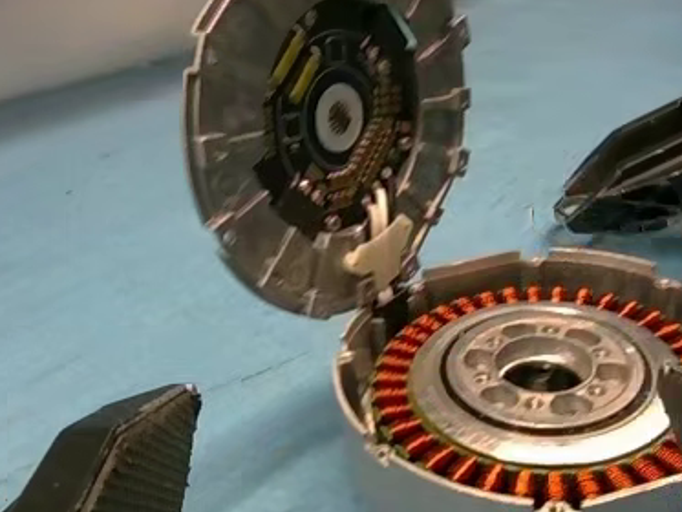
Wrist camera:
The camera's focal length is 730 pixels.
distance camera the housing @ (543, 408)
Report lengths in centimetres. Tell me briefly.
The camera depth at the housing @ (543, 408) is 14.5 cm.
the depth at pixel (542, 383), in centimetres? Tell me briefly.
The camera sees pixel (542, 383) at a depth of 15.9 cm.
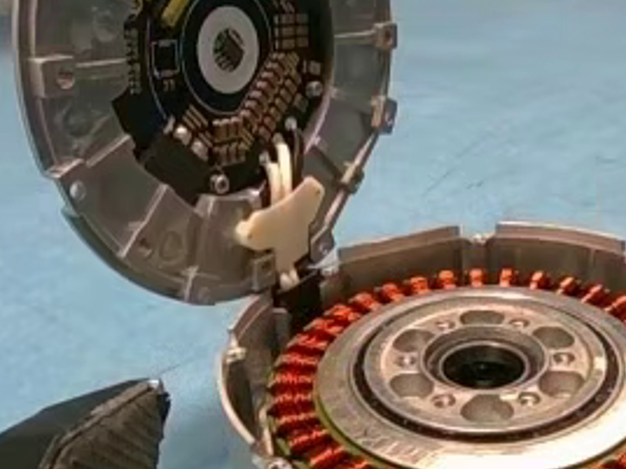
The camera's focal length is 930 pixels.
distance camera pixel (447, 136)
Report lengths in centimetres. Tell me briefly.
The camera depth at pixel (447, 136) is 33.8 cm.
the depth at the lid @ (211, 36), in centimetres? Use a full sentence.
The camera sees the lid @ (211, 36) at a depth of 16.4 cm.
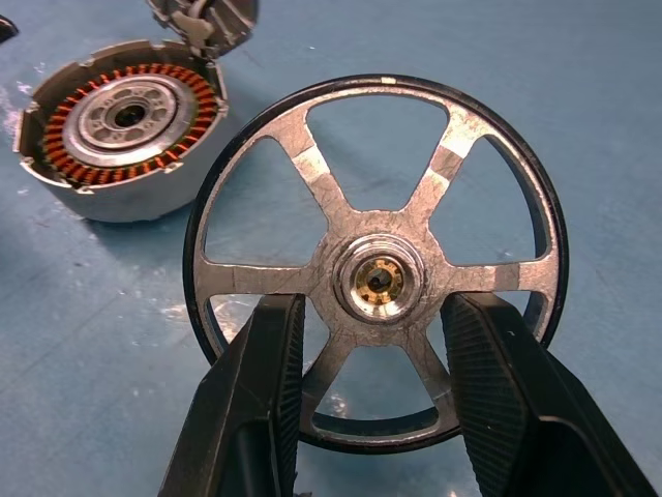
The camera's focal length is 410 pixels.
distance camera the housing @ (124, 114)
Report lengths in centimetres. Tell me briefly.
The camera depth at the housing @ (124, 114) is 19.9 cm.
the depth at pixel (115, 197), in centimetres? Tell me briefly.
The camera sees pixel (115, 197) at a depth of 17.2 cm.
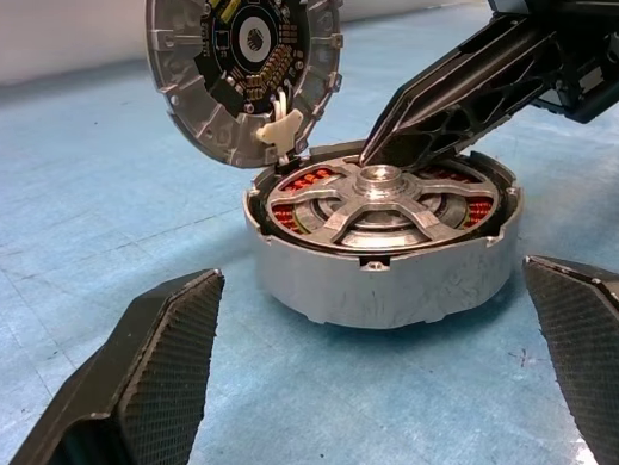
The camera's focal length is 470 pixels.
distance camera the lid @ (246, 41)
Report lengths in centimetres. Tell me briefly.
The camera depth at the lid @ (246, 41) is 16.3 cm.
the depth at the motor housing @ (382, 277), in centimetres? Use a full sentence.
The camera sees the motor housing @ (382, 277) at a depth of 12.4 cm.
